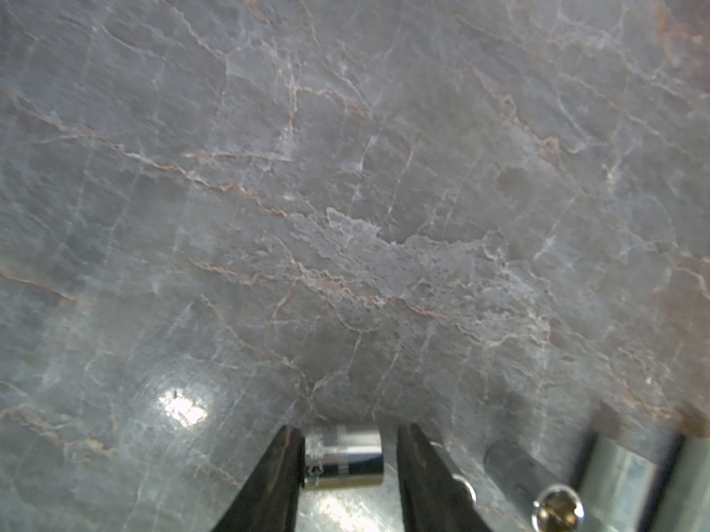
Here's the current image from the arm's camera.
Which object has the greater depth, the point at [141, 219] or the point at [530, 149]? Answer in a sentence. I'd go with the point at [530, 149].
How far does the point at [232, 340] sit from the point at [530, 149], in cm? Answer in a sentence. It's about 13.0 cm.
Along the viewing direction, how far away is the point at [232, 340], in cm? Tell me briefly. Roughly 10.1 cm from the viewpoint.
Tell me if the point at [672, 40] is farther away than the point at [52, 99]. Yes
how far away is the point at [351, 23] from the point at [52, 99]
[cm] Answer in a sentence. They're about 10.4 cm apart.
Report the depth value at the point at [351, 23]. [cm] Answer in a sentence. That's 11.0 cm.
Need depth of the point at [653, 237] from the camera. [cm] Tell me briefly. 12.5 cm from the camera.
